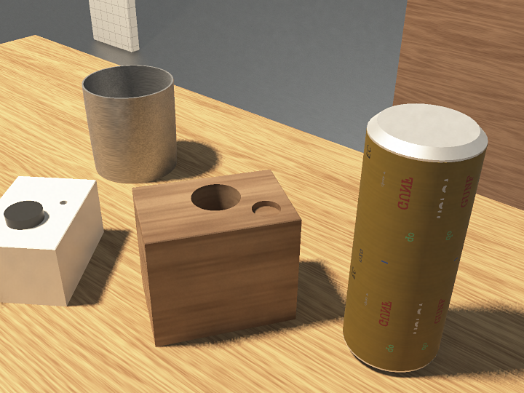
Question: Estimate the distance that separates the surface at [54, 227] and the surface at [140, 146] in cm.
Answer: 13 centimetres

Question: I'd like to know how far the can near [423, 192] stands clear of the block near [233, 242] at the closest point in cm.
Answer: 3 centimetres

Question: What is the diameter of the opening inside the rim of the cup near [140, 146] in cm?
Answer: 7 centimetres

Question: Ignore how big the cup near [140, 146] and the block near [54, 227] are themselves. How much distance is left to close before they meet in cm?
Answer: 6 centimetres

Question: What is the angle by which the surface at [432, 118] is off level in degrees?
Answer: 0 deg

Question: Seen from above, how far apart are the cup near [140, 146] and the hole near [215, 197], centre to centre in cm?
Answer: 18 centimetres

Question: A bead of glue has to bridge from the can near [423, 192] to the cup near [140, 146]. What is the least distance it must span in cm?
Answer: 21 centimetres

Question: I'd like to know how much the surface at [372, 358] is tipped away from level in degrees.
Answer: 90 deg

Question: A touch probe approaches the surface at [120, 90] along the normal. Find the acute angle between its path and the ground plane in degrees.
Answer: 0 deg

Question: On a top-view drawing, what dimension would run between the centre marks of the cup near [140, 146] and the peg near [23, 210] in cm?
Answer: 15 centimetres

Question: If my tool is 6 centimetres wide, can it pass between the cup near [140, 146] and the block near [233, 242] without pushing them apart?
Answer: yes

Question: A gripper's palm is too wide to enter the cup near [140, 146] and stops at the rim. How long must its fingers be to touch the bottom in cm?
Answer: 7 centimetres

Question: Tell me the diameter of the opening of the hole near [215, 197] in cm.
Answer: 3 centimetres

